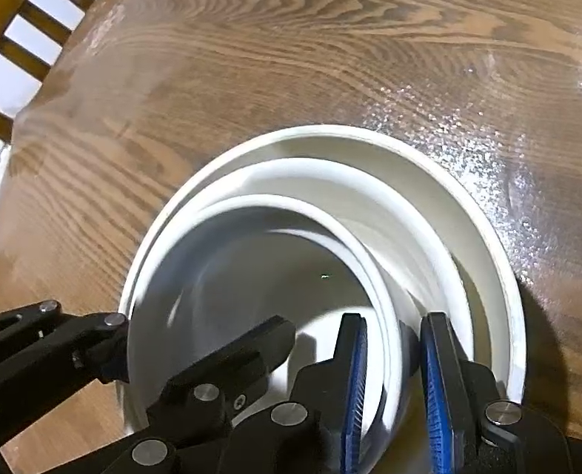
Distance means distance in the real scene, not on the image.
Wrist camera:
Between point (148, 472) and point (312, 127), the distance is 11cm.
Relative to the camera, point (312, 127) sits at a depth of 14cm.
Comparing point (571, 284) with point (148, 472), the object at greater depth is point (571, 284).
Straight-line distance, point (179, 12) to point (571, 284): 33cm.
Along the camera's viewing axis, point (223, 87) is 26cm out.
Measured point to point, point (223, 87) and point (380, 49) are 10cm apart.
The range from the camera to point (452, 245) is 11cm.
